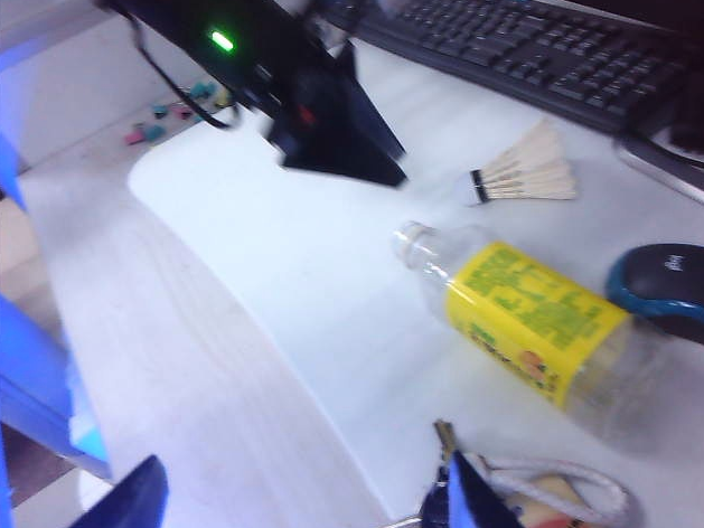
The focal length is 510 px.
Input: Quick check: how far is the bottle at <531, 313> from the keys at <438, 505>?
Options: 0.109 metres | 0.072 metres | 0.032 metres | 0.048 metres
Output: 0.109 metres
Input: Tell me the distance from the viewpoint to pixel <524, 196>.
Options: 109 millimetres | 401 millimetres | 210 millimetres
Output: 401 millimetres
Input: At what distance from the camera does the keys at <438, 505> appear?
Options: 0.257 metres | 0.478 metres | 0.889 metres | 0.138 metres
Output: 0.257 metres
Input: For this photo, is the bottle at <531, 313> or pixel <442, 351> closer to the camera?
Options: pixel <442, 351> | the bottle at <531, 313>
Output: the bottle at <531, 313>
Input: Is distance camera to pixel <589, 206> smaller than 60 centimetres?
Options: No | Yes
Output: Yes
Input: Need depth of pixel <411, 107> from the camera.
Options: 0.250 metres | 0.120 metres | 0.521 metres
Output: 0.521 metres
